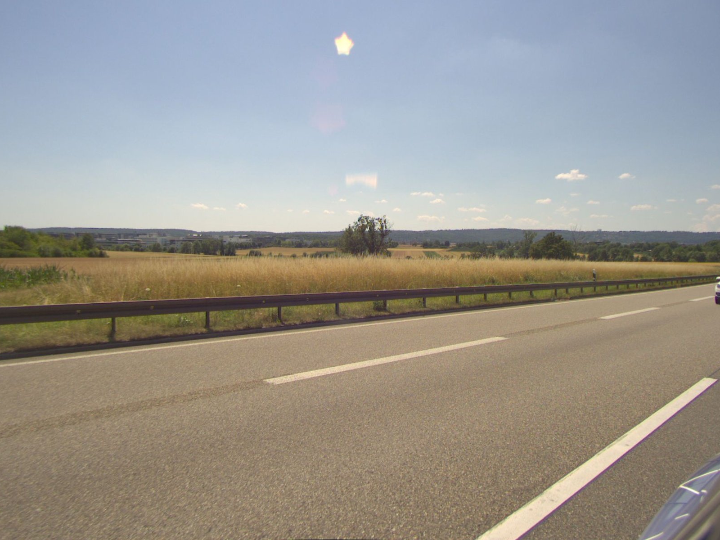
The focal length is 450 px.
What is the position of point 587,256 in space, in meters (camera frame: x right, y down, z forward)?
(17.15, -0.98, 34.88)

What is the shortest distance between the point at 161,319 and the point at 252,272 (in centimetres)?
488

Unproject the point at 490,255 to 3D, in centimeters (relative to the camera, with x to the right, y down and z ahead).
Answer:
(822, -91, 2881)

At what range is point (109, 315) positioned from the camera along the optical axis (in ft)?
27.3

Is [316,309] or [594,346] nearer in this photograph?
[594,346]

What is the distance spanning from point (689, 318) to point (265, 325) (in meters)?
12.4

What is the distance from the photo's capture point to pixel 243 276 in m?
15.0

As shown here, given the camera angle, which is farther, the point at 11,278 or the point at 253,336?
the point at 11,278

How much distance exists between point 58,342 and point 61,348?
0.79 ft

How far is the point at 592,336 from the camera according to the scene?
10013mm

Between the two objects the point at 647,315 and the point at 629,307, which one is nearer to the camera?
the point at 647,315

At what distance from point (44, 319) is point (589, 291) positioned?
2532 centimetres

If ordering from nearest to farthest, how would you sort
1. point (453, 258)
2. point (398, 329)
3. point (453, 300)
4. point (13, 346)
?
point (13, 346)
point (398, 329)
point (453, 300)
point (453, 258)

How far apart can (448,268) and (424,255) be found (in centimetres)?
477

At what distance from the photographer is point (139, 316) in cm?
1011

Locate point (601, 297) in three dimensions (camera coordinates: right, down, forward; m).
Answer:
(12.13, 1.32, 23.26)

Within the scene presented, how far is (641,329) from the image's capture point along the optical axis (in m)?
11.3

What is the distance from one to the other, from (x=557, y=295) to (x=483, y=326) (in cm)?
1292

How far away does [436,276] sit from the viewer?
20.9 meters

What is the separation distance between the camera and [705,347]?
28.9 feet

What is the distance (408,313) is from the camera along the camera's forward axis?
14.0 meters

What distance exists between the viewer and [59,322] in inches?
351

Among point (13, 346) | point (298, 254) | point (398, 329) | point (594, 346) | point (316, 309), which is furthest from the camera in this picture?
point (298, 254)
